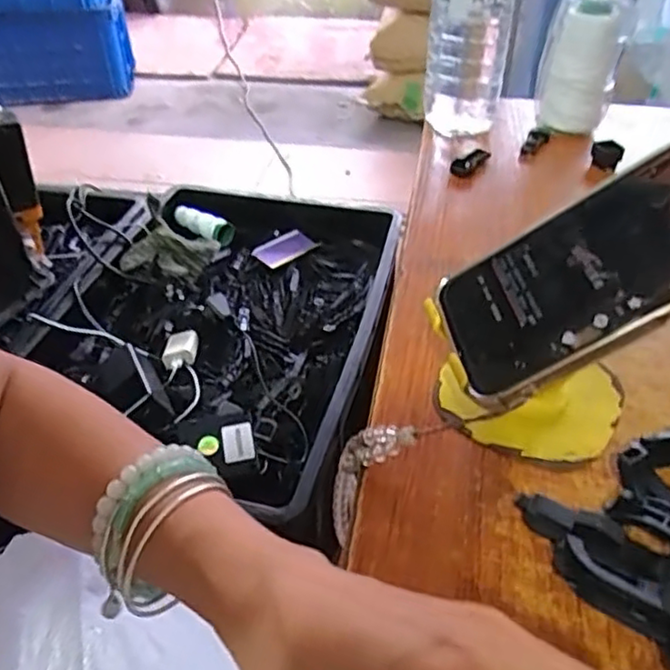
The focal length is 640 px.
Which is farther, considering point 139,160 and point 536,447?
point 139,160

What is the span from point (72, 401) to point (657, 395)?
30.4 cm

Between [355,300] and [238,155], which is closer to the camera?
[355,300]

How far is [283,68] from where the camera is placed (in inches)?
97.49

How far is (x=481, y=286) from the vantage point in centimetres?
31.3

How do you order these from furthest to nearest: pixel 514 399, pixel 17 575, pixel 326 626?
pixel 17 575 > pixel 514 399 > pixel 326 626

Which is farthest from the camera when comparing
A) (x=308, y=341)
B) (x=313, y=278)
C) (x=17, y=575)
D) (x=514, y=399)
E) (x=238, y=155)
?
(x=238, y=155)

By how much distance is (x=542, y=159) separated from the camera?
21.61 inches

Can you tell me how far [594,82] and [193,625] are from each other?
530mm

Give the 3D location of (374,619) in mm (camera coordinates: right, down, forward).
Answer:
(12, 86, 196)

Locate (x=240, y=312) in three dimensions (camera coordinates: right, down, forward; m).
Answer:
(-0.137, -0.034, 0.926)

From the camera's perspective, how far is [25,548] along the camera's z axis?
1.024 ft

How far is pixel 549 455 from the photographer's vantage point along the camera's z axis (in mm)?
316

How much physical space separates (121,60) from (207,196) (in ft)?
4.632

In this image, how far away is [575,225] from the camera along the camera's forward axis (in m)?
0.300

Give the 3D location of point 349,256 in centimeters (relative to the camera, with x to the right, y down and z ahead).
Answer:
(2.4, -12.9, 103.5)

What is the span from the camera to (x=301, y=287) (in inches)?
38.15

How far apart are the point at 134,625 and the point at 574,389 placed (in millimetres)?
274

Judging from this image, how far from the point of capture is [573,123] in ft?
1.921

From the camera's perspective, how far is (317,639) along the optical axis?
0.194 m

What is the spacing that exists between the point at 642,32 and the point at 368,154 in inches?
34.18

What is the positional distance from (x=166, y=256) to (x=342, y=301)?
280mm

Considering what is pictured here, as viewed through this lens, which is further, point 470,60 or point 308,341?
point 308,341
